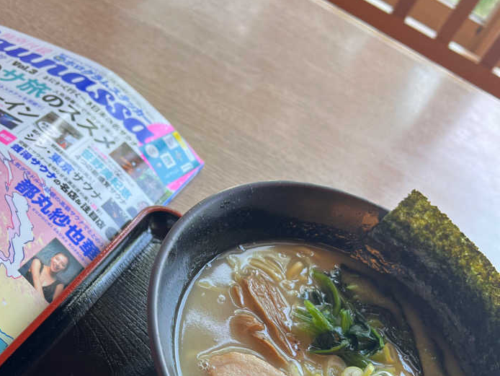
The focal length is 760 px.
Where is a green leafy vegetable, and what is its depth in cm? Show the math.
Position in the image: (337, 322)
Edges: (312, 273), (367, 363)
Apparent span = sqrt((367 - 312)**2 + (363 - 273)**2) = 105 px
Actual span ~ 5.9 cm
Depth = focal length * actual span / apparent span = 760 * 5.9 / 105 = 42.7 cm
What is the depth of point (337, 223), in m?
0.427
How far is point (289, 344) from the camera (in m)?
0.412
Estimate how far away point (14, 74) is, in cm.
46.1
